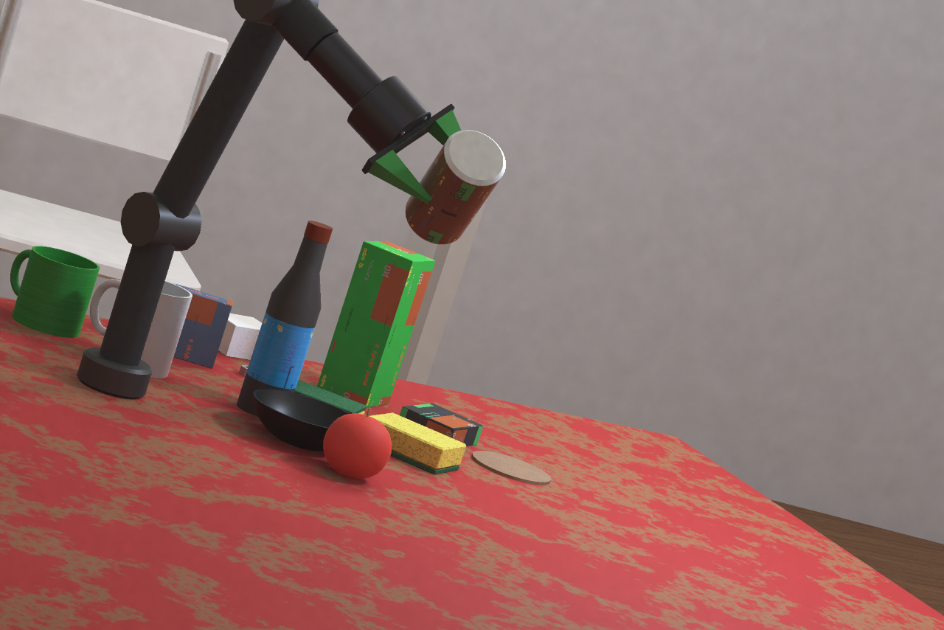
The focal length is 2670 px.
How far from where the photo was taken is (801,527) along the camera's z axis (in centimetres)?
344.7

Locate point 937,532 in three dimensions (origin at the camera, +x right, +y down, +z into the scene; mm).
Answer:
(1214, 566, 6963)

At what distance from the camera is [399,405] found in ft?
11.111

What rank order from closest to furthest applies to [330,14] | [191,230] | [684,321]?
[191,230] < [330,14] < [684,321]

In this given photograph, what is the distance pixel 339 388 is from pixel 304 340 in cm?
25.3

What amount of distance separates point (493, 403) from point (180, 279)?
4.157ft

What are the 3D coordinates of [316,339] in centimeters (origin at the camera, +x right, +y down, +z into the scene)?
(-37.5, 5.9, 642.0)

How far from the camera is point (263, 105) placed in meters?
6.245

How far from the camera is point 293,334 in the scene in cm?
306.9

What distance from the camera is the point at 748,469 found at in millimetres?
6785

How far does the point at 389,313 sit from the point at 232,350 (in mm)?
209

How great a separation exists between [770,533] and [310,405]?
0.645m

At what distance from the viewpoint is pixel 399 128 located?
2688 millimetres

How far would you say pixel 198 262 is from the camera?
6.301 m

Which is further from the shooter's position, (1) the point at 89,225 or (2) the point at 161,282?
(1) the point at 89,225

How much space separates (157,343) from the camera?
309.4 cm

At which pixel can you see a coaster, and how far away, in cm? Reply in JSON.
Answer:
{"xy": [511, 468], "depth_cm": 322.8}

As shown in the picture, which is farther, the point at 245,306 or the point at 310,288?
the point at 245,306
